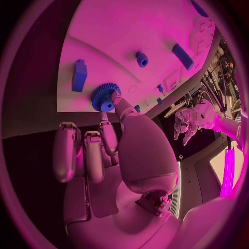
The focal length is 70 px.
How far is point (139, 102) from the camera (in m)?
0.228
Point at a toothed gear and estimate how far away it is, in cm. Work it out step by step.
Pixel: (106, 98)
Endpoints: (97, 110), (112, 83)
Apparent size = √((112 − 97)² + (110 − 83)²) = 31 px
Physical size ≈ 5.0 cm
Depth = focal length × physical size ÷ apparent size = 70 × 5.0 ÷ 31 = 11.3 cm
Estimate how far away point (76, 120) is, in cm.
15.8
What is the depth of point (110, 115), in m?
0.226
